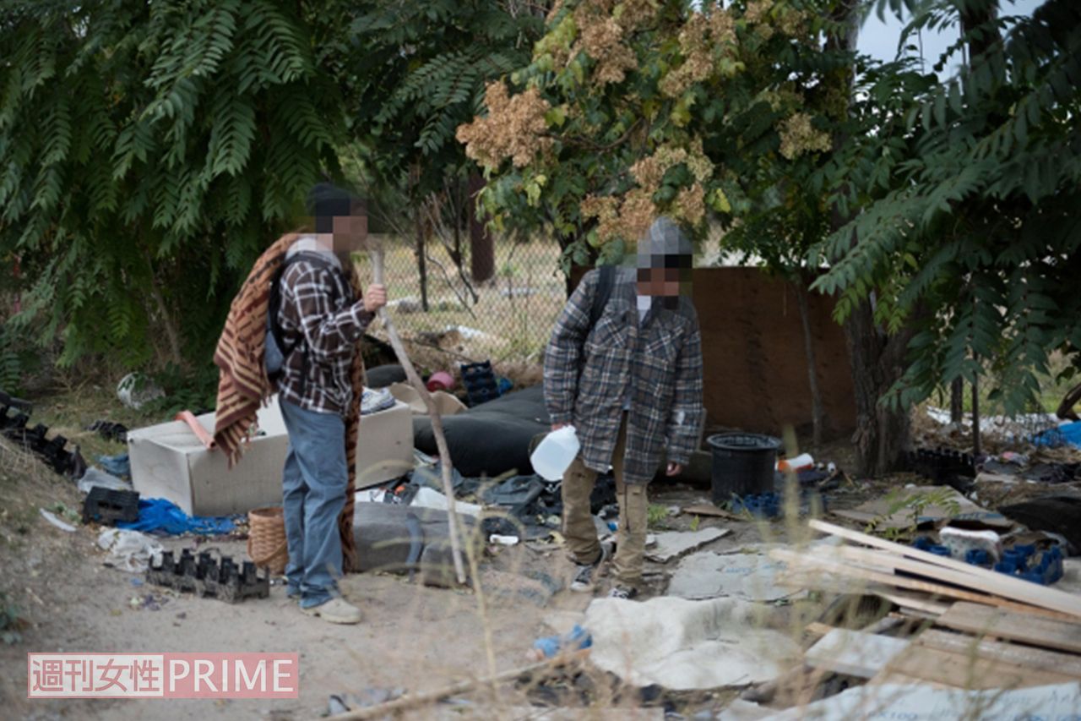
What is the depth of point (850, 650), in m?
4.387
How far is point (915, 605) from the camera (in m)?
4.848
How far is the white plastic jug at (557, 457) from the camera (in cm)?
567.2
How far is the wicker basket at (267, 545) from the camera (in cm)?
587.9
